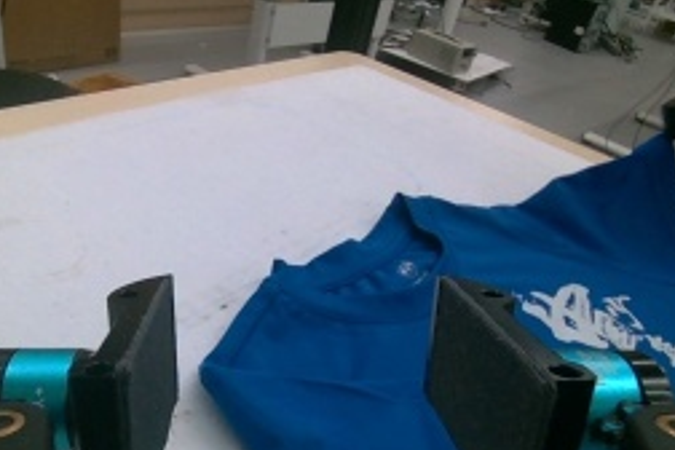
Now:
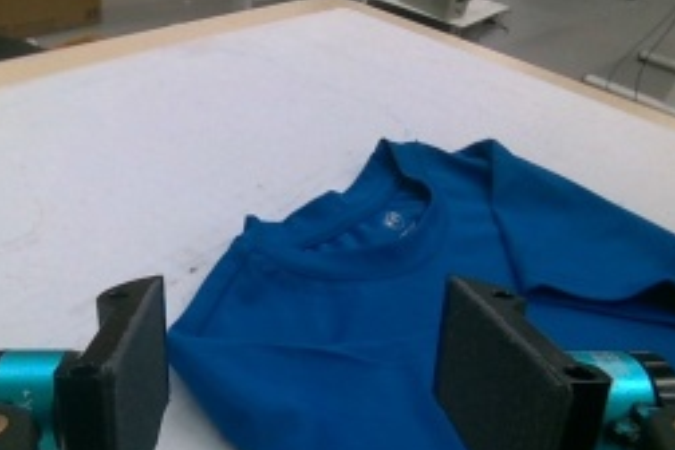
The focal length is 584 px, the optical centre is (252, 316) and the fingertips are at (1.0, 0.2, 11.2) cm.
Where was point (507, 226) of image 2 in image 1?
[511, 277]
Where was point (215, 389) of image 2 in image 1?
[248, 417]
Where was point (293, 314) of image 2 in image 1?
[316, 352]
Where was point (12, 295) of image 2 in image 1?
[59, 322]
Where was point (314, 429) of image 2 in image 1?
out of view
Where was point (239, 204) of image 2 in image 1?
[266, 248]
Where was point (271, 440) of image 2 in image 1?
out of view
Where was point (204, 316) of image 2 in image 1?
[235, 349]
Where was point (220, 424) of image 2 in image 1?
[252, 449]
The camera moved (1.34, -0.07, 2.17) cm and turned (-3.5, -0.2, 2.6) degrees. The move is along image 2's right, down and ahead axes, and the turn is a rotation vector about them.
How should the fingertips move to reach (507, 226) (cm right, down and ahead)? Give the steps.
Match in image 1: (511, 277)
Lens distortion: small
With the camera's turn undone = (511, 277) rotated by (3.5, 0.2, -2.6) degrees = (512, 229)
Shift in x = 512 - 507 = 5 px, too small to triangulate
Depth by eye: about 31.8 cm
Right of the camera = (x - centre x) * depth / focal length = (507 - 252) * 31.8 / 584 = 13.9 cm
Down from the camera = (y - centre y) * depth / focal length = (226 - 316) * 31.8 / 584 = -4.9 cm
From the fingertips = (right, down, depth) - fingertips = (13.9, -4.9, 31.8) - (1.0, 0.2, 11.2) = (12.9, -5.1, 20.6) cm
Would the fingertips close on that exact spot? no
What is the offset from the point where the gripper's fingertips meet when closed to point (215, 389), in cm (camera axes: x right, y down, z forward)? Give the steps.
Match in image 1: (248, 417)
Lens distortion: small
With the camera's turn undone = (248, 417) rotated by (3.5, 0.2, -2.6) degrees = (254, 381)
Shift in x = 254 - 215 = 39 px
Pixels from centre = 254 - 252 = 2 px
Depth = (focal length * move right - pixels from centre * move ahead) / shift = (584 * 1.34 - 2 * 2.17) / 39 = (782.56 - 4.34) / 39 = 778.22 / 39 = 20.0 cm
Right of the camera = (x - centre x) * depth / focal length = (215 - 252) * 20.0 / 584 = -1.3 cm
Down from the camera = (y - centre y) * depth / focal length = (389 - 316) * 20.0 / 584 = 2.5 cm
From the fingertips = (right, down, depth) - fingertips = (-1.3, 2.5, 20.0) - (1.0, 0.2, 11.2) = (-2.3, 2.3, 8.8) cm
Would the fingertips close on that exact spot? no
